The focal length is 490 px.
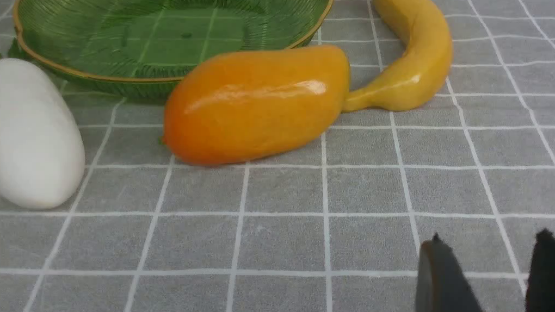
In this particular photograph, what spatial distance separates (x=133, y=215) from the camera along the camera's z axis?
280mm

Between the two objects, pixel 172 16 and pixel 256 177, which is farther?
pixel 172 16

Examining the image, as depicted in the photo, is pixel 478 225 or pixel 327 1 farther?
pixel 327 1

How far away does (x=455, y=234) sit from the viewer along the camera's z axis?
26.0 centimetres

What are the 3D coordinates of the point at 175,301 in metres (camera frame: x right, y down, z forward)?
(-0.049, 0.070, 0.239)

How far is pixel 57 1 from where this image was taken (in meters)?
0.427

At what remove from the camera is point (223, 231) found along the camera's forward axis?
0.269m

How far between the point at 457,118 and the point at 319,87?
11.0 centimetres

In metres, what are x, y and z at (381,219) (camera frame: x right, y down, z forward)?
(0.057, 0.035, 0.269)

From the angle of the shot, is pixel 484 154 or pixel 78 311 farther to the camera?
pixel 484 154

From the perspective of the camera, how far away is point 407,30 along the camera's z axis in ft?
1.259

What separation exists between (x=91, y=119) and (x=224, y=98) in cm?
12.4

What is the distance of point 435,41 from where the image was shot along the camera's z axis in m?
0.350

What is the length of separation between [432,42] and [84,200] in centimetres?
25.4

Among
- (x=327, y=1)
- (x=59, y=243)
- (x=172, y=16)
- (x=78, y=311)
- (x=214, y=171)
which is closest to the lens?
(x=78, y=311)

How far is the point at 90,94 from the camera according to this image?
366 mm

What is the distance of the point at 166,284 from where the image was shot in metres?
0.246

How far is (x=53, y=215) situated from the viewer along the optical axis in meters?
0.282

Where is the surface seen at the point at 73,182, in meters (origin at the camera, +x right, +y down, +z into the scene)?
(-0.112, 0.015, 0.279)

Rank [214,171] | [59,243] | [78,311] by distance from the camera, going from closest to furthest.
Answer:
[78,311] → [59,243] → [214,171]

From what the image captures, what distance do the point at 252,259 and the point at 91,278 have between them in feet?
0.263

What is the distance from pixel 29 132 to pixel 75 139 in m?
0.025

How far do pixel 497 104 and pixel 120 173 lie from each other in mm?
256
